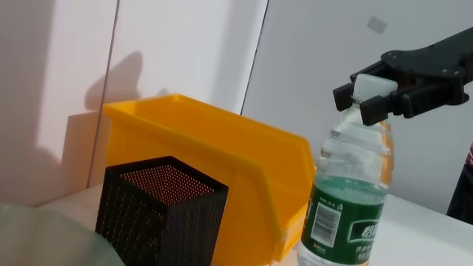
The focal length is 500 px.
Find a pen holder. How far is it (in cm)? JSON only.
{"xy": [160, 239], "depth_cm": 35.7}
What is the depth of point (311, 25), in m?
0.890
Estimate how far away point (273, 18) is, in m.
0.916
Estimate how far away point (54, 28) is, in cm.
46.9
